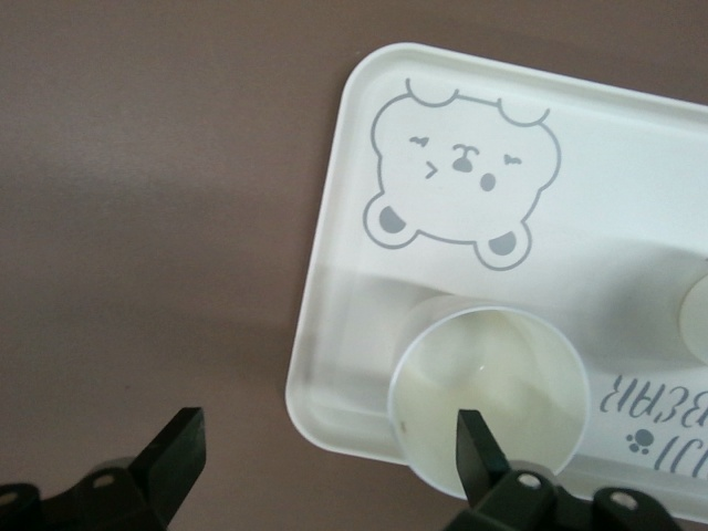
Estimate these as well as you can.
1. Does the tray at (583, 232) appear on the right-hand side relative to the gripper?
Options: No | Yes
Yes
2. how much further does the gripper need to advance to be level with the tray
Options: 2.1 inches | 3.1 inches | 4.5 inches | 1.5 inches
3.1 inches
